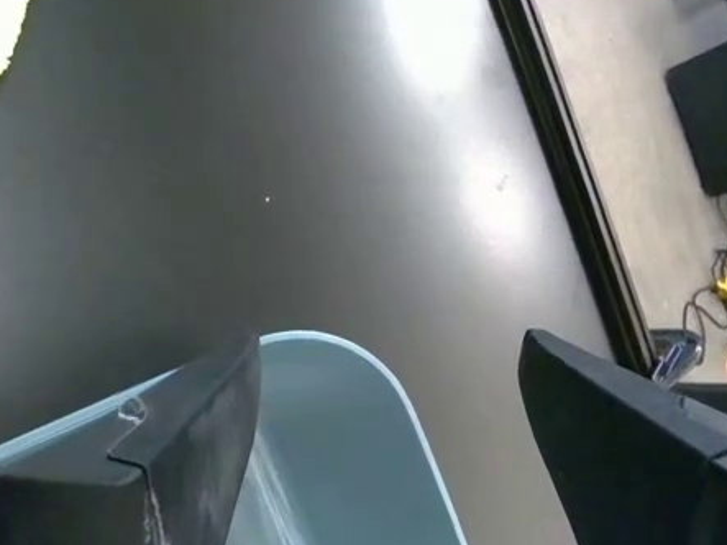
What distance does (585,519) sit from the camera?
8.4 cm

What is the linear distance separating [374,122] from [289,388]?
20.6 centimetres

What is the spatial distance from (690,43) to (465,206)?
285.5 centimetres

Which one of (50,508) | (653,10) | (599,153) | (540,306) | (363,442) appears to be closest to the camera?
(50,508)

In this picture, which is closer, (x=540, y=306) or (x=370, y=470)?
(x=370, y=470)

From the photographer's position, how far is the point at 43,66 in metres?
0.256

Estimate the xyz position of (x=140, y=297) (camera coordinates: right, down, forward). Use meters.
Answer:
(-0.111, 0.013, 0.263)

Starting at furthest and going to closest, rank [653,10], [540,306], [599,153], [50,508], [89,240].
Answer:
[653,10] > [599,153] > [540,306] > [89,240] > [50,508]

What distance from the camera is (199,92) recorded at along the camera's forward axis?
0.298 m

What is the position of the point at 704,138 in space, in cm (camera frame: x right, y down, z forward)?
(148.5, -58.2, 232.4)

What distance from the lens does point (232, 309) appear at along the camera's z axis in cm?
28.7

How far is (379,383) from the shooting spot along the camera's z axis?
0.203 metres

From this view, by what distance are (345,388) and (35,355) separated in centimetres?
14.2

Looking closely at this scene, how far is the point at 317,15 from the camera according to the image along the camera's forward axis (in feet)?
1.158

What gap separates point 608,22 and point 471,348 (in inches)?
91.82

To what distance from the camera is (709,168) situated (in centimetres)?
235.0

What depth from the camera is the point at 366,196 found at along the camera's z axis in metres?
0.349

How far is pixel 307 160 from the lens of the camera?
0.329 m

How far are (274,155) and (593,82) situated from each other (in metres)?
2.097

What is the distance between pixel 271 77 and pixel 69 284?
0.169 meters

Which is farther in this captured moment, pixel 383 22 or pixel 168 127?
pixel 383 22

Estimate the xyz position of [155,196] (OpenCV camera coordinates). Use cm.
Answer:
(-10.9, -4.0, 27.5)

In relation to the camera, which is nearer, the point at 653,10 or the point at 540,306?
the point at 540,306
